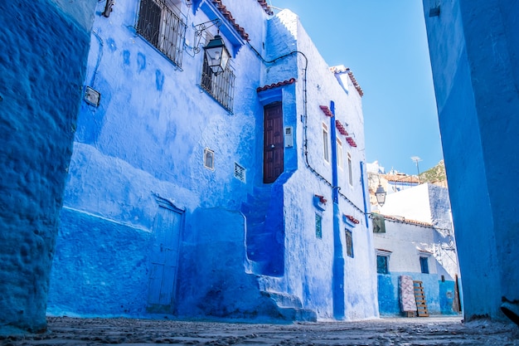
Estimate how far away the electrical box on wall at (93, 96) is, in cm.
634.0
